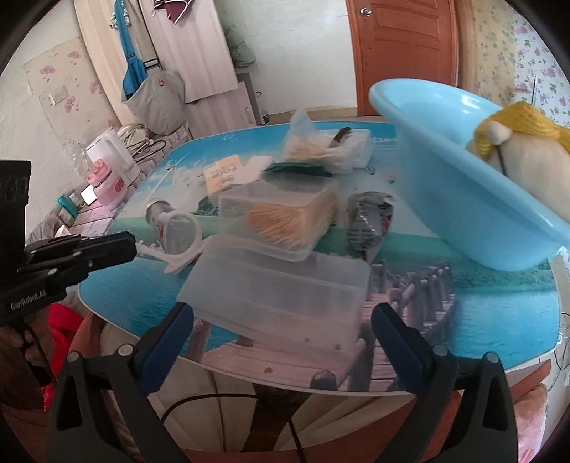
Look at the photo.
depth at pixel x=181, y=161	0.33 m
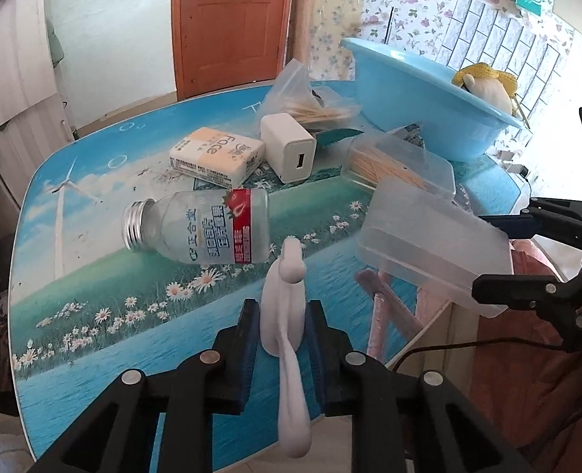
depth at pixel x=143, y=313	0.12 m
